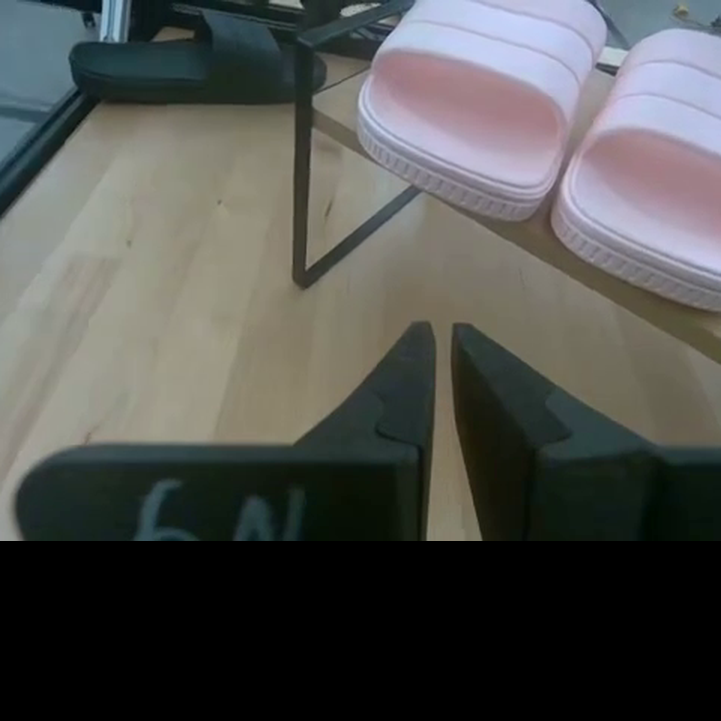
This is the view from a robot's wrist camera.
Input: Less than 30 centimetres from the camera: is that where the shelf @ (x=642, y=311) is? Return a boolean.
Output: true
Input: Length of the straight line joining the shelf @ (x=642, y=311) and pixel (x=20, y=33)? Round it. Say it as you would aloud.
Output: sixty-three centimetres
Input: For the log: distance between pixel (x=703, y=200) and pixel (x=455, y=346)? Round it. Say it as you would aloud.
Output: fourteen centimetres
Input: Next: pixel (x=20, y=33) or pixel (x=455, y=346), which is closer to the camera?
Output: pixel (x=455, y=346)
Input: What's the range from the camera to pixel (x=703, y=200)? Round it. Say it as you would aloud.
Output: seventeen centimetres
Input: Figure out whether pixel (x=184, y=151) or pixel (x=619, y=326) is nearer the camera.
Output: pixel (x=619, y=326)
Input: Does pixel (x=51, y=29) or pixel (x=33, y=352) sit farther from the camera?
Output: pixel (x=51, y=29)
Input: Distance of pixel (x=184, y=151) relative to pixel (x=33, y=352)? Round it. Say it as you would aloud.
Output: twenty-one centimetres
